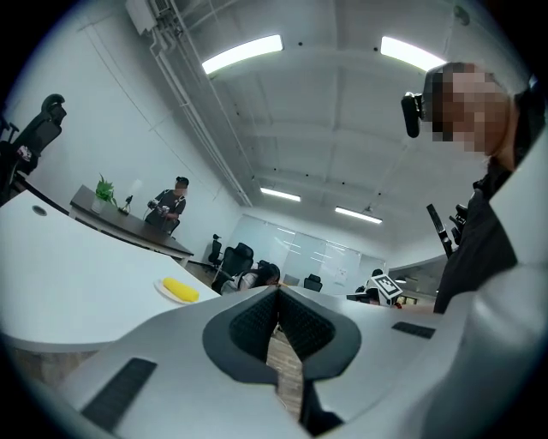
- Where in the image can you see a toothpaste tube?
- No toothpaste tube in view, so I can't say.
- Tell me the distance between the camera and point (192, 235). No need to be exact. Tell me briefly.
- Looks like 11 ft.
